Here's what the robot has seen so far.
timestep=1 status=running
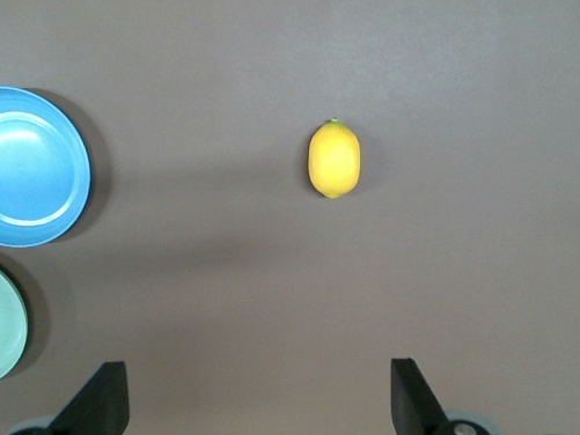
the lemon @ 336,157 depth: 493mm
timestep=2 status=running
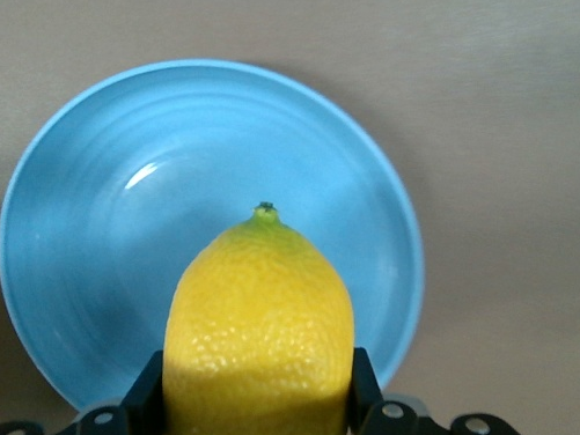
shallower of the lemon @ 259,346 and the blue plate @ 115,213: The lemon
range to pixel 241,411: 115mm
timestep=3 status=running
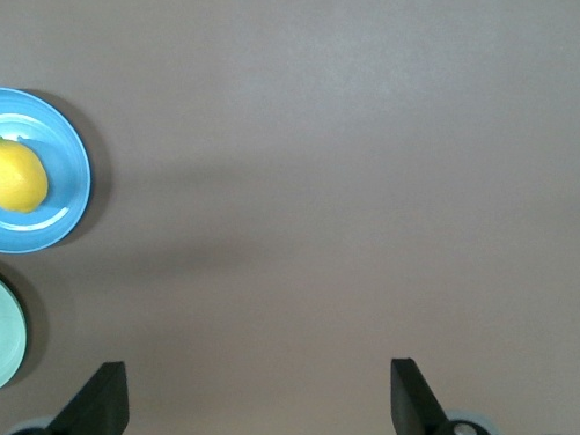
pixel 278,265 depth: 582mm
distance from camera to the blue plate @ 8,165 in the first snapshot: 551mm
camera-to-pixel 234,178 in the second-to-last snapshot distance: 210mm
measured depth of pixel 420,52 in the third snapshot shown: 523mm
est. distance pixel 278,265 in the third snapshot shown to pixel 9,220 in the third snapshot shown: 337mm
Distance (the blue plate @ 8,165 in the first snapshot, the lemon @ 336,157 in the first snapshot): 405mm
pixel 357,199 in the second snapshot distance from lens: 204mm
